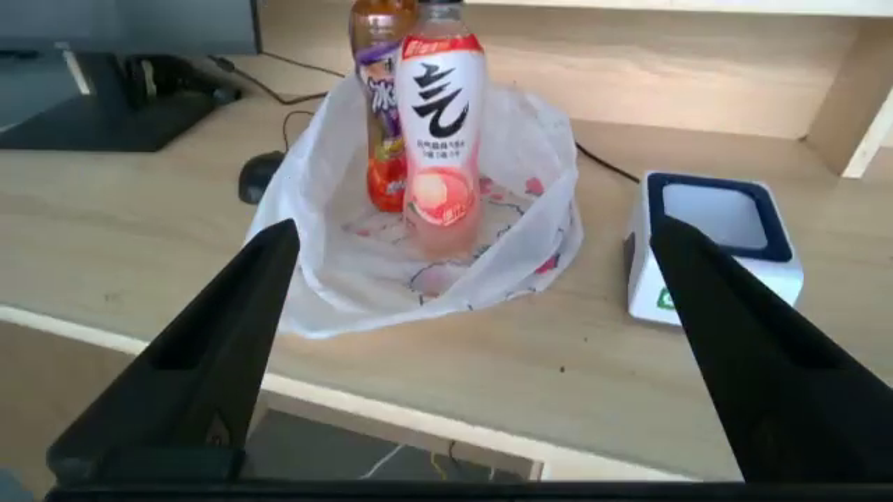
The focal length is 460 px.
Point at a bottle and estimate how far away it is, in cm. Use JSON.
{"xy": [441, 69], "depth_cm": 29.0}
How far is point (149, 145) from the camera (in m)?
0.583
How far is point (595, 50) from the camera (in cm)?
59.2
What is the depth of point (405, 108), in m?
0.314
